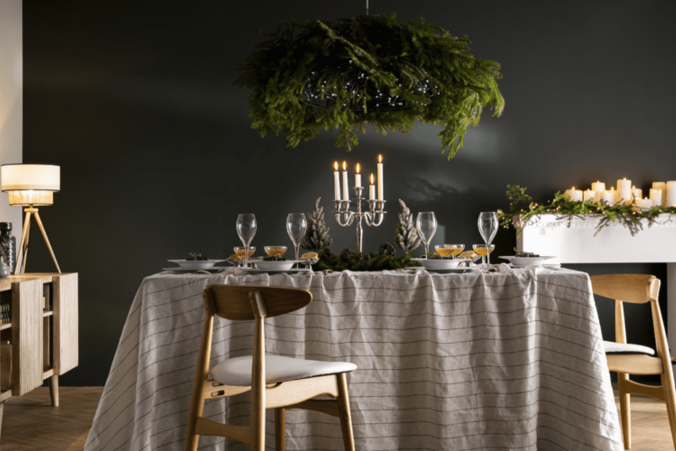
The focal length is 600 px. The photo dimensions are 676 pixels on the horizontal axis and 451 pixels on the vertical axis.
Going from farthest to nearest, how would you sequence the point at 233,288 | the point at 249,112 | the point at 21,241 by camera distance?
the point at 21,241, the point at 249,112, the point at 233,288

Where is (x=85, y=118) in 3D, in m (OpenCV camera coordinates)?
(-1.77, -0.75, 4.18)

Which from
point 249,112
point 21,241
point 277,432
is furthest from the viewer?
point 21,241

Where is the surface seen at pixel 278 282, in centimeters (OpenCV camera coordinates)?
(-22, 21, 222)

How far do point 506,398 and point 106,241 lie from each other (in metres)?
3.03

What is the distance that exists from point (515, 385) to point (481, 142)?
237 cm

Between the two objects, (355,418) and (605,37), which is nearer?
(355,418)

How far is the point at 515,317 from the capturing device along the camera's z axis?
87.1 inches

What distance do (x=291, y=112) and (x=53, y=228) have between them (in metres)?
2.52

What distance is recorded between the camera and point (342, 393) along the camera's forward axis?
1900 mm

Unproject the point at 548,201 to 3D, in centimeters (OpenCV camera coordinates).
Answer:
(147, -17, 417)

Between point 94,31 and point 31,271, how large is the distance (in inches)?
68.6

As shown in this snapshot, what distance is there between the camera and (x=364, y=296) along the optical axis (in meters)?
2.24

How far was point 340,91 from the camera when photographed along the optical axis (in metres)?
2.23

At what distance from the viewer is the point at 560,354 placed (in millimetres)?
2207

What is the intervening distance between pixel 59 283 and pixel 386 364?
79.8 inches

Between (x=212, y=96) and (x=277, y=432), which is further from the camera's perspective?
(x=212, y=96)

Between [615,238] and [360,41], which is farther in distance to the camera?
[615,238]

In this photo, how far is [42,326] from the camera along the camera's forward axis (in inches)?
123

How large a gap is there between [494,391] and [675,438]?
88 centimetres

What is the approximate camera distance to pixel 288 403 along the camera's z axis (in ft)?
5.76

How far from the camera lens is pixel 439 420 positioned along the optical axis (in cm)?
219

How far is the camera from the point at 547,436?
226 cm
